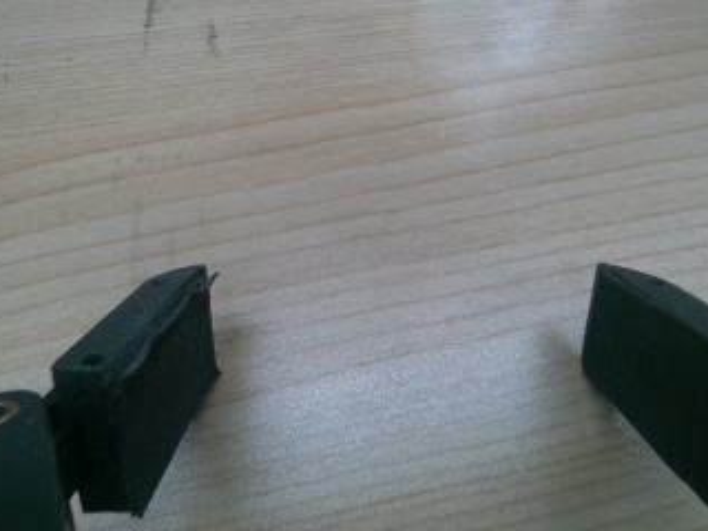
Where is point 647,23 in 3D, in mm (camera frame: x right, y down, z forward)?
(96, -80, 158)

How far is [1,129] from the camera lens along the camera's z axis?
0.136 metres

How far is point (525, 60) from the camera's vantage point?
14.9 centimetres

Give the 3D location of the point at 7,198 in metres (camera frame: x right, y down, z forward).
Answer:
(-0.091, -0.018, 0.125)

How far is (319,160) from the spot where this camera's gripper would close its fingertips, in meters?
0.043

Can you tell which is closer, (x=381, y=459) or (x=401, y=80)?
(x=381, y=459)

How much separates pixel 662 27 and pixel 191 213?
0.524 ft

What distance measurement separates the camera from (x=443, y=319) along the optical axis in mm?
109

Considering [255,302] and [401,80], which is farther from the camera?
[401,80]

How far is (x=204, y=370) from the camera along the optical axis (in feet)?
0.296

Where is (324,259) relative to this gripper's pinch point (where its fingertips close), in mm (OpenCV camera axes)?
(-15, -9, 2)

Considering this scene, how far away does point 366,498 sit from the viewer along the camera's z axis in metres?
0.092

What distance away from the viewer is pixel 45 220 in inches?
4.78

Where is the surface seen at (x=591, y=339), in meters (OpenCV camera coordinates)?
(0.046, 0.014, 0.093)

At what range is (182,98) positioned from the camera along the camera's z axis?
14.1 centimetres

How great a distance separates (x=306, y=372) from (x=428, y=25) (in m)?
0.119

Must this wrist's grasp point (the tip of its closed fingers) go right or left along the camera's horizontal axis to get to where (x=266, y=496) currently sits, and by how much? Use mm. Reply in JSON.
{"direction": "left", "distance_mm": 25}

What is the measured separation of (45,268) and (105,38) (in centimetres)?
8.4

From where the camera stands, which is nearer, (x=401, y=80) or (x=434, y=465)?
(x=434, y=465)

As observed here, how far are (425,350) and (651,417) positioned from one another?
0.043 meters

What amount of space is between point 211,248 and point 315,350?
3.7 cm

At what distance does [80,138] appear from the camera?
0.440 feet

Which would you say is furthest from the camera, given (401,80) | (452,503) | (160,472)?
(401,80)

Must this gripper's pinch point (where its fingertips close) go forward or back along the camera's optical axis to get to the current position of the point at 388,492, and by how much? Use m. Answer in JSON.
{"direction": "back", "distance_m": 0.021}

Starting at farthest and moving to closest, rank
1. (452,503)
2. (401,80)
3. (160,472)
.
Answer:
1. (401,80)
2. (452,503)
3. (160,472)

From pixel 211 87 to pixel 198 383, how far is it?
0.316 feet

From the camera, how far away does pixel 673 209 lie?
0.406ft
